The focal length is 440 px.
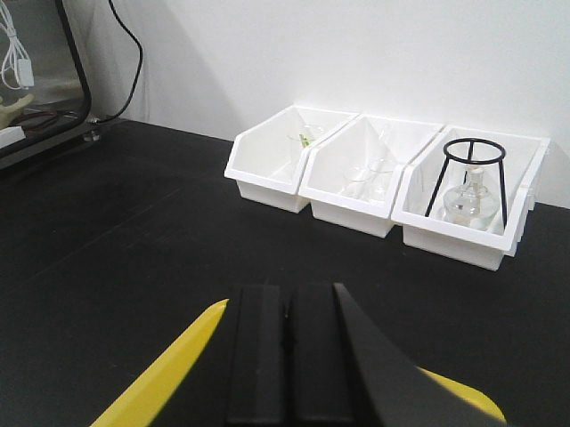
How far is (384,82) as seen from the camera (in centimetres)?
78.8

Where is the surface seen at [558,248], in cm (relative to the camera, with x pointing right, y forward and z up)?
(38.6, 62.4, -7.1)

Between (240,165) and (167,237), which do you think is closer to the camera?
(167,237)

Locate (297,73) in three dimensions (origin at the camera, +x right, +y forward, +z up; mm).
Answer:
(26, 885, 252)

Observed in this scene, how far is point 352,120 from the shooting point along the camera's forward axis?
81.7 centimetres

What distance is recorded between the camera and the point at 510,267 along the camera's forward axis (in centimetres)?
59.8

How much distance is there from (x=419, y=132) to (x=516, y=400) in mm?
470

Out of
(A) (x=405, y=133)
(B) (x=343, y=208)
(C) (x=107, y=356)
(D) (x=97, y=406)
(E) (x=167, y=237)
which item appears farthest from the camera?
(A) (x=405, y=133)

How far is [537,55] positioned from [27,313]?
803 millimetres

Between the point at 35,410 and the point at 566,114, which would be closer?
the point at 35,410

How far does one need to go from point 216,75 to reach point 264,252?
0.510 metres

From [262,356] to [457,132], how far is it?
734mm

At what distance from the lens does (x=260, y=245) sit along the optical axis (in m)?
0.692

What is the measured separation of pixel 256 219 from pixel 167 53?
54.3cm

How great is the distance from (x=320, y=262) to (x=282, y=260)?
0.057 m

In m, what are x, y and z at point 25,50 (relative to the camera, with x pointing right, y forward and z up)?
(-0.571, 0.979, 0.328)

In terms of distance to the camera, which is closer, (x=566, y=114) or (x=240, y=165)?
(x=566, y=114)

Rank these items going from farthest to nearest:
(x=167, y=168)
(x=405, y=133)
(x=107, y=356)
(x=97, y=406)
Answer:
(x=167, y=168) → (x=405, y=133) → (x=107, y=356) → (x=97, y=406)

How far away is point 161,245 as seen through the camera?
71.6 centimetres

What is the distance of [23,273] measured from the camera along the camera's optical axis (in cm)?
68.5

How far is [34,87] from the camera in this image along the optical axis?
101.4 cm

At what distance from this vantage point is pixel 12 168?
3.430ft

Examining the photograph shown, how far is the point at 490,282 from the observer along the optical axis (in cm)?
57.6
